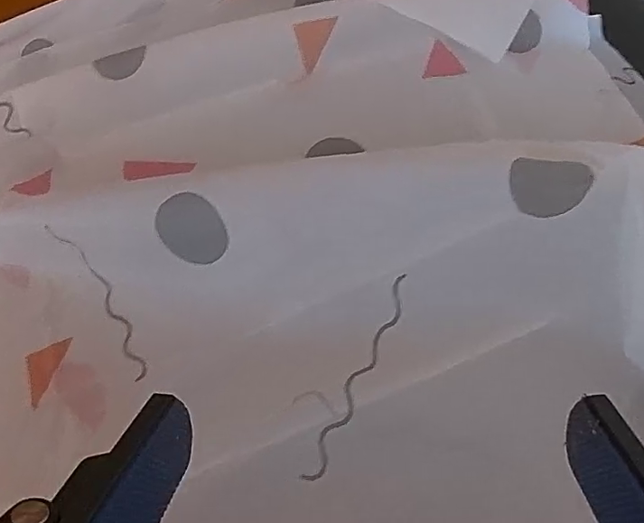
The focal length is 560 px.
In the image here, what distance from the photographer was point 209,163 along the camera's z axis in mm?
265

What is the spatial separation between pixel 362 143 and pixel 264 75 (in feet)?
0.22

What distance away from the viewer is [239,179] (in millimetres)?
207

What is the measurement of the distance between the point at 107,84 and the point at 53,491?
19.8 centimetres

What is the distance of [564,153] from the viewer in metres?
0.18

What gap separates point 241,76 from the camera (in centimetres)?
27.7

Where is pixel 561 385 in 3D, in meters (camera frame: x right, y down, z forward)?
(0.089, 0.047, 0.191)

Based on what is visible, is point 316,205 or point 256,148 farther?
point 256,148

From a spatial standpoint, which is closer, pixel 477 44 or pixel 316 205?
pixel 316 205

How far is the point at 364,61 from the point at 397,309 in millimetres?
144

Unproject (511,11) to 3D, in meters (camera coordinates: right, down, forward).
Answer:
(0.104, -0.141, 0.276)

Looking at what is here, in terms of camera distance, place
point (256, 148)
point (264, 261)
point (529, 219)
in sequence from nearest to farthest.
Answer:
1. point (529, 219)
2. point (264, 261)
3. point (256, 148)

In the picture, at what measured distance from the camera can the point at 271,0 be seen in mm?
317

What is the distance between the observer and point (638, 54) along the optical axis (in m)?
0.30

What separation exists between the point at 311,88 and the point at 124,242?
0.12 m

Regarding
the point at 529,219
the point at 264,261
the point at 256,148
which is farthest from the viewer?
the point at 256,148

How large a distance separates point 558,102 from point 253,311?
0.637ft

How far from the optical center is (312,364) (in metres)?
0.21

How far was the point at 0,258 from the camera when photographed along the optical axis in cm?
24.6

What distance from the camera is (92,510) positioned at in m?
0.07

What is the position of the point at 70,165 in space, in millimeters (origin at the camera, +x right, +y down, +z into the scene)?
(-132, -48, 266)

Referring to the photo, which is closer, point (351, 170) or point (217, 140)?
point (351, 170)
